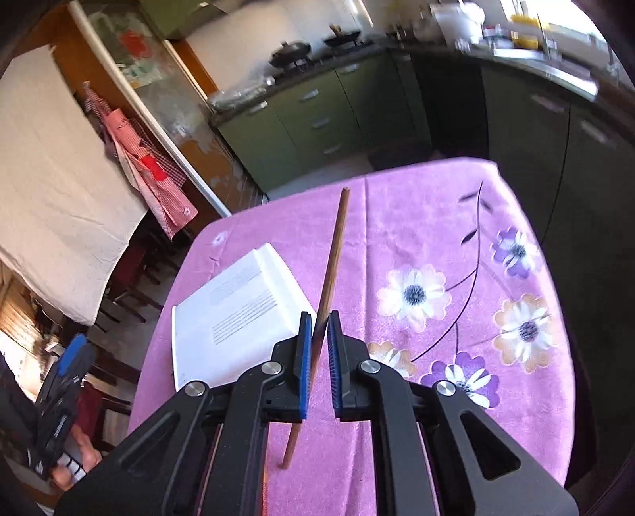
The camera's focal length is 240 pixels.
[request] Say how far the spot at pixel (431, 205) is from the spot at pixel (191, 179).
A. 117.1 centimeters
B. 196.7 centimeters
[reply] A
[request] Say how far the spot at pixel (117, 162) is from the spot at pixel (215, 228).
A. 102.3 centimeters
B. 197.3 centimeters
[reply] A
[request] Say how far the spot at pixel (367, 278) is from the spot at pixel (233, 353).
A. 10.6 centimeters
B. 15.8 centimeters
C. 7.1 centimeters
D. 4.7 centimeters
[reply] B
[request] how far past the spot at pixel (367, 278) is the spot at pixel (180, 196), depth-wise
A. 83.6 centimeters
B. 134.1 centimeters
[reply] A
